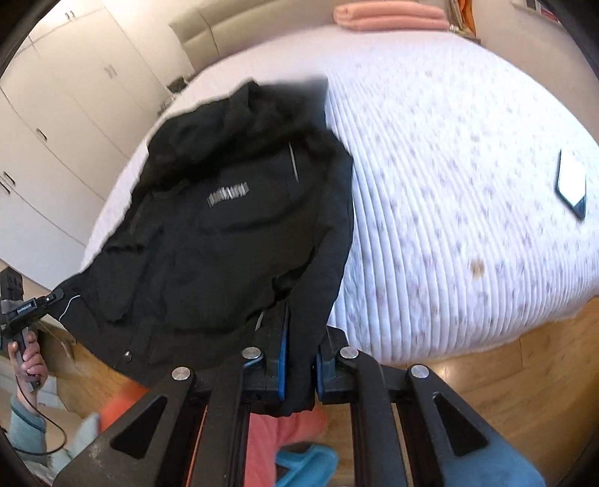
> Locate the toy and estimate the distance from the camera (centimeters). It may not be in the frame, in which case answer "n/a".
n/a
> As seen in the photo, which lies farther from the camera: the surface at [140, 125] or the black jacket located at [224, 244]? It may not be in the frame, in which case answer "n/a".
The surface at [140, 125].
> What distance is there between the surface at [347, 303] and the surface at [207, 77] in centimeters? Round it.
159 centimetres.
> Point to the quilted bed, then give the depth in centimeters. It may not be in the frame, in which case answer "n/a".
[449, 187], 26 centimetres
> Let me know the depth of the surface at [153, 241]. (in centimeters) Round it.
35 centimetres.
